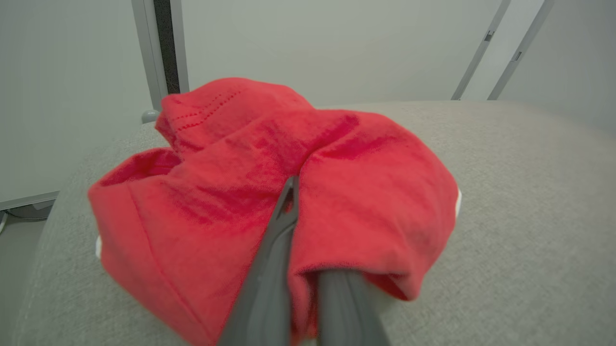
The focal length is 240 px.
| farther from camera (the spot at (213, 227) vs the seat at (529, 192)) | seat at (529, 192) |
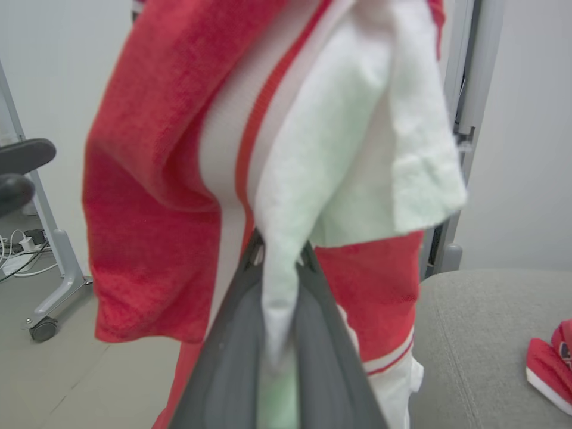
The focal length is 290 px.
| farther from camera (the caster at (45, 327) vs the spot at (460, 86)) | caster at (45, 327) |
